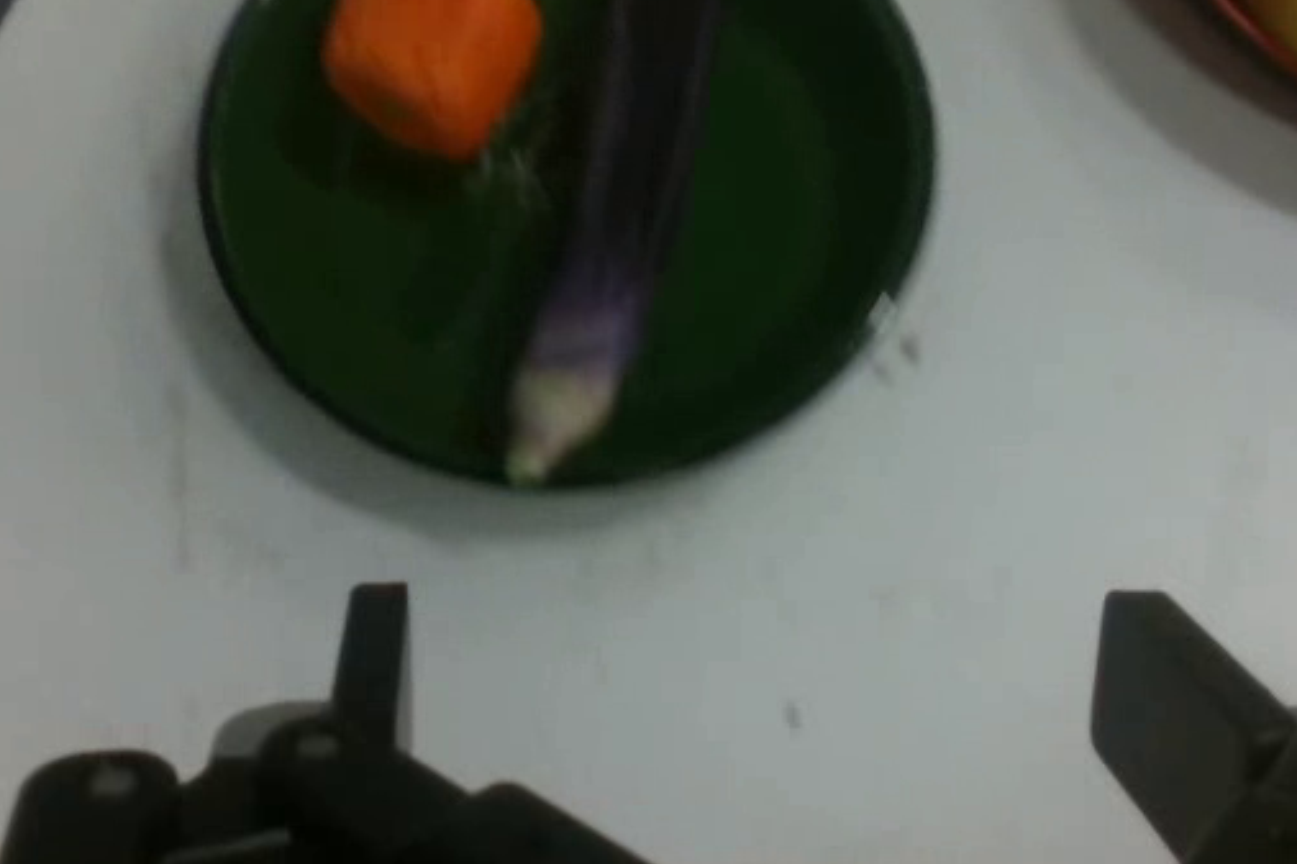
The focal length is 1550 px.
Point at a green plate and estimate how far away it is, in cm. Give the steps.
Location: (383, 270)
Opposite edges: (201, 156), (931, 156)
Size in the image = 931 - 201 = 730 px
Real size ~ 21.6 cm
Distance = focal length * real size / size in the image = 1550 * 21.6 / 730 = 45.9 cm
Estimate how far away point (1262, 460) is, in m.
0.450
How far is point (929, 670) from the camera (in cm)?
43.4
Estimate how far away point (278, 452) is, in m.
0.464
